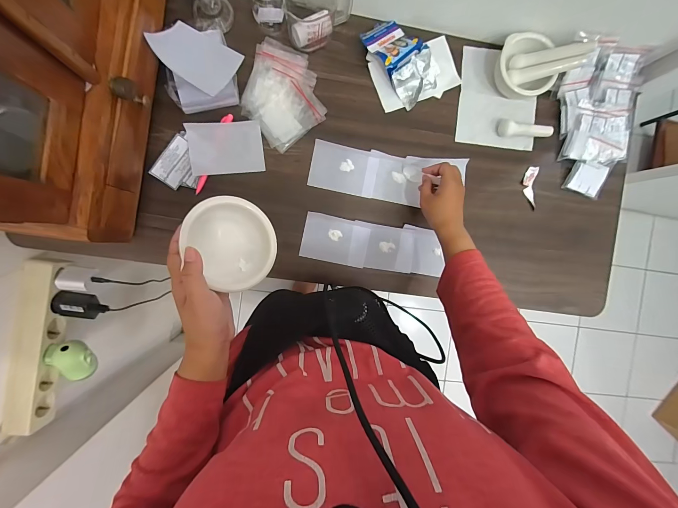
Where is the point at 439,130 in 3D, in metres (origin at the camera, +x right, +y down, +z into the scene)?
(0.170, -0.210, 0.499)

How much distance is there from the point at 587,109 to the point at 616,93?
0.06m

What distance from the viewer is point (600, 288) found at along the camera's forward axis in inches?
21.04

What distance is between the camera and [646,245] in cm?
140.2

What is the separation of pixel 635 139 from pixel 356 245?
1.76m

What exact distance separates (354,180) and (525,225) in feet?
1.04

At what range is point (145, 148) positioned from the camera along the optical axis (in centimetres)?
44.3

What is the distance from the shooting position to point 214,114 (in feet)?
1.55

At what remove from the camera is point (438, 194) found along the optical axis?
0.43 metres

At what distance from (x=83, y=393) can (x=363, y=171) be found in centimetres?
80.6

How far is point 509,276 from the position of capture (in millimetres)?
535

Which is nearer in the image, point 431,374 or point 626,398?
point 431,374

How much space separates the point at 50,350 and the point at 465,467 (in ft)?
2.17

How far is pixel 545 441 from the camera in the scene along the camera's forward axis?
0.23 m

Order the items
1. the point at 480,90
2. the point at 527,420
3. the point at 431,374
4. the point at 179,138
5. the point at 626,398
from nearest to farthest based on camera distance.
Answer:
1. the point at 527,420
2. the point at 431,374
3. the point at 179,138
4. the point at 480,90
5. the point at 626,398

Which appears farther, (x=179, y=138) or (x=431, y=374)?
(x=179, y=138)

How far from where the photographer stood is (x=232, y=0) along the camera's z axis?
0.47 metres

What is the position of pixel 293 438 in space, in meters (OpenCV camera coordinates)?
(-0.033, 0.135, 0.215)

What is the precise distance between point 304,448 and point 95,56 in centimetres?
46.4

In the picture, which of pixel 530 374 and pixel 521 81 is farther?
pixel 521 81

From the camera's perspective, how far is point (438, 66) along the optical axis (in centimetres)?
48.8

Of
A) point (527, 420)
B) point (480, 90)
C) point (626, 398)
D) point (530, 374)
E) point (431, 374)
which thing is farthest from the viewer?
point (626, 398)

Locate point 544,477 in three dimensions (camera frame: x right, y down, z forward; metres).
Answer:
(0.146, 0.158, 0.209)
